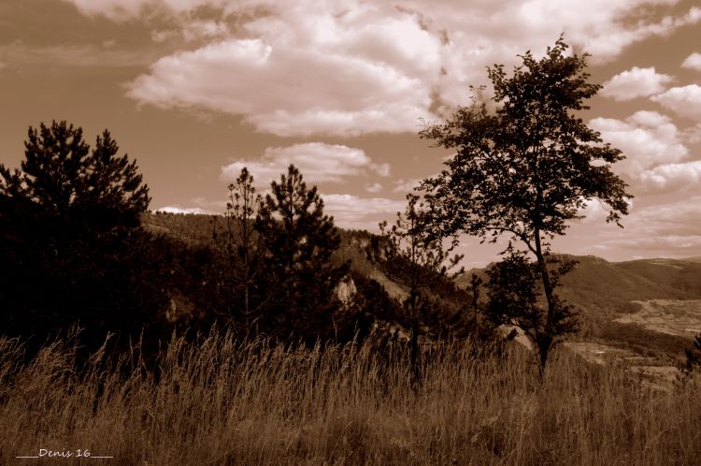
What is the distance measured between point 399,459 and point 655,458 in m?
2.00

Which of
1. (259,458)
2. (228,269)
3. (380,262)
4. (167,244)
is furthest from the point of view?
(167,244)

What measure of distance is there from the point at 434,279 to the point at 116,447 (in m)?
15.1

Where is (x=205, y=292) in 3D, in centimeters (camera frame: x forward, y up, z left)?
(1333, -189, 464)

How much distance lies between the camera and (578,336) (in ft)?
43.4

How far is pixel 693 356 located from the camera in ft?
63.9

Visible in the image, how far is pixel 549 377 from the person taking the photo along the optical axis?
218 inches

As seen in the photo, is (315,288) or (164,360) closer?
(164,360)

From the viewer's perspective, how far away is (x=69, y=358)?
853 centimetres

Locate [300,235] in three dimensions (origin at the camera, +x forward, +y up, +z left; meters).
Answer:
(20.81, -0.12, 2.49)

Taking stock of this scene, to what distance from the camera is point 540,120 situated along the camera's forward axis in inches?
518

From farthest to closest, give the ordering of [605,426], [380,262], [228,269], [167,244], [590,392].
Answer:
1. [167,244]
2. [380,262]
3. [228,269]
4. [590,392]
5. [605,426]

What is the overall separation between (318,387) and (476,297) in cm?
1414

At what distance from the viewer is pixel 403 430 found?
12.3 feet

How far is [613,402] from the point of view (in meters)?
4.45

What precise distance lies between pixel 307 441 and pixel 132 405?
6.66 feet

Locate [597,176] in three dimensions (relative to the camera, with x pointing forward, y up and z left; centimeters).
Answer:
(1223, 166, -724)

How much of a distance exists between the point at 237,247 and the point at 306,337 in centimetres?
557

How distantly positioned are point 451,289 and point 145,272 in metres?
12.2

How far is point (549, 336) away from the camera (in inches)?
493

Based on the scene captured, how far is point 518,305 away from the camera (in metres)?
13.3

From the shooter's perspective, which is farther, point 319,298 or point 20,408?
point 319,298

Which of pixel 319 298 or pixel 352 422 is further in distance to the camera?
pixel 319 298
